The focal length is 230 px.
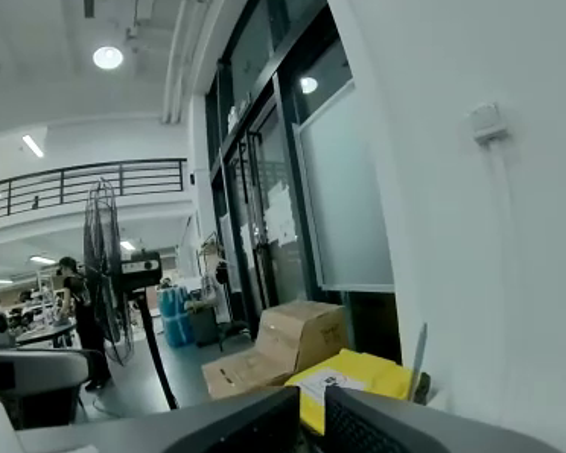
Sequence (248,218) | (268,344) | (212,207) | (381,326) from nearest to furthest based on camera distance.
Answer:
(268,344)
(381,326)
(248,218)
(212,207)

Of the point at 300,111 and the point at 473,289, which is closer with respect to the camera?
the point at 473,289

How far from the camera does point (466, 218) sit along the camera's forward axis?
0.494m

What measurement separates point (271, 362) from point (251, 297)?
1.986 metres

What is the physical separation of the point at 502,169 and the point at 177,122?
595.0cm

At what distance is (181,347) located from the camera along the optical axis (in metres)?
3.005

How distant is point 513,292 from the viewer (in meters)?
0.372

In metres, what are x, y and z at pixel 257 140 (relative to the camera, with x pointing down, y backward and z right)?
(-0.904, -2.442, -0.270)

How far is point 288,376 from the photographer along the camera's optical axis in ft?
2.870

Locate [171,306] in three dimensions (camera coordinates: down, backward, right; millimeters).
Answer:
(1136, -3212, -1724)

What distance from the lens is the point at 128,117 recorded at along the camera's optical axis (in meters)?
4.533

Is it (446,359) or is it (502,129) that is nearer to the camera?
(502,129)

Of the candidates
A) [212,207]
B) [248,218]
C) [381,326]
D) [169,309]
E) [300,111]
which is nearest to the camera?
[381,326]

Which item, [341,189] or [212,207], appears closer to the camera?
[341,189]

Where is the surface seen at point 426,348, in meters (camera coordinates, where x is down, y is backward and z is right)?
(0.374, -0.564, 0.453)

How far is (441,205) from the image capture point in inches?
21.82

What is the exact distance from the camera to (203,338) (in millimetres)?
2977

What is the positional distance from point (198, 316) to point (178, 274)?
198.3cm

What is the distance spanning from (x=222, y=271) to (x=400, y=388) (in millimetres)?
2650

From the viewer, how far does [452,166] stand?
0.525 meters

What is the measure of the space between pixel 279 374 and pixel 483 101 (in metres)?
1.204

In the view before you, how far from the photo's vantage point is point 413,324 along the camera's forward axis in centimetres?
60.9

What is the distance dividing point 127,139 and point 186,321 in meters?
3.984
